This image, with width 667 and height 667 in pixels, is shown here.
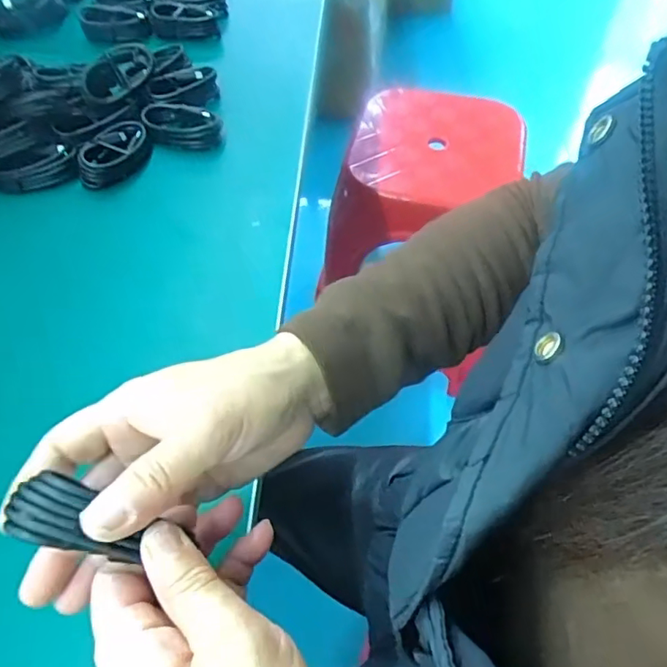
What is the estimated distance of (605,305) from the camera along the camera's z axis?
17.5cm

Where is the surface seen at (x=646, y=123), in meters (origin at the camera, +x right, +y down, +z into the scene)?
(0.097, -0.065, 0.172)

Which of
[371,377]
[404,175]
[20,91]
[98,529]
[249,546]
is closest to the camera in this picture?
[98,529]

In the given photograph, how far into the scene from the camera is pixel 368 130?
91.7 cm

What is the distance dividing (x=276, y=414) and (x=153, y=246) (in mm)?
316

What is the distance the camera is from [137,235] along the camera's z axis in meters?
0.492

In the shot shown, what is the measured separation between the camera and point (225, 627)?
19.0cm

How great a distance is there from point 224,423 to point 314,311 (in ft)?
0.281

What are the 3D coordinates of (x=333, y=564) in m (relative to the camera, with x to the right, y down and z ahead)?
(0.000, 0.235, 0.564)

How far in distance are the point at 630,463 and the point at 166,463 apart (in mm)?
163

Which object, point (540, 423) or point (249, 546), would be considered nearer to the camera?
point (540, 423)

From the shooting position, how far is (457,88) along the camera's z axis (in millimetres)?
2471

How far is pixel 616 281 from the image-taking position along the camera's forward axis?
0.569 feet

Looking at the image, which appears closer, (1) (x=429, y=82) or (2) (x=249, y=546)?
(2) (x=249, y=546)

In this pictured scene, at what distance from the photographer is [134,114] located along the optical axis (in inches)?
19.79

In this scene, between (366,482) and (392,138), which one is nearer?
(366,482)

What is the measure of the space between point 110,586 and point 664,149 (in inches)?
9.57

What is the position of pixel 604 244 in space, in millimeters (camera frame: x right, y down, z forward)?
(88, -29, 179)

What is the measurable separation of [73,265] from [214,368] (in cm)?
29.8

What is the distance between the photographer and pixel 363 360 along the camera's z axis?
0.935ft

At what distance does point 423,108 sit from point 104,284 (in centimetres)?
66.1

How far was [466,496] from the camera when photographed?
18.2 centimetres

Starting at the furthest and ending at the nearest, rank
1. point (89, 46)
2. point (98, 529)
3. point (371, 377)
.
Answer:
point (89, 46) > point (371, 377) > point (98, 529)
